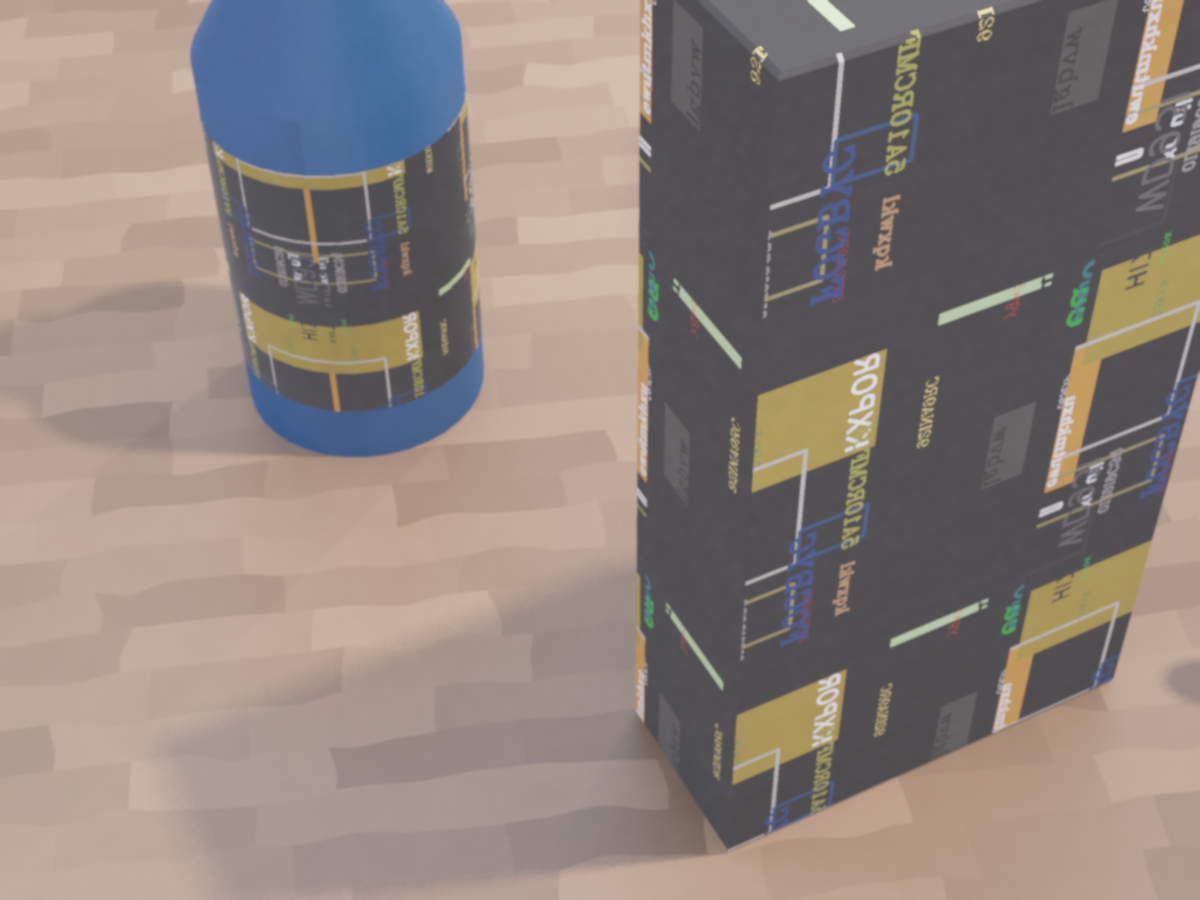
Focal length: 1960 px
Tell me the distance between the point at 855,349 and the point at 762,641. [m]
Answer: Approximately 0.064 m
Which of the point at 1195,394 and the point at 410,51 is the camera farther from?
Answer: The point at 1195,394
What's the depth to the point at 701,753? [m]
Answer: Approximately 0.376 m
Tell me whether the point at 238,182 is closer to the camera than the point at 762,641. Write 1 for yes and 0 for no.
Answer: 0
Which is closer to where the photo was taken from, the point at 236,133 or the point at 855,349?
Answer: The point at 855,349
How distant is the point at 1195,394 from the point at 410,51? [m]
Answer: Approximately 0.209 m
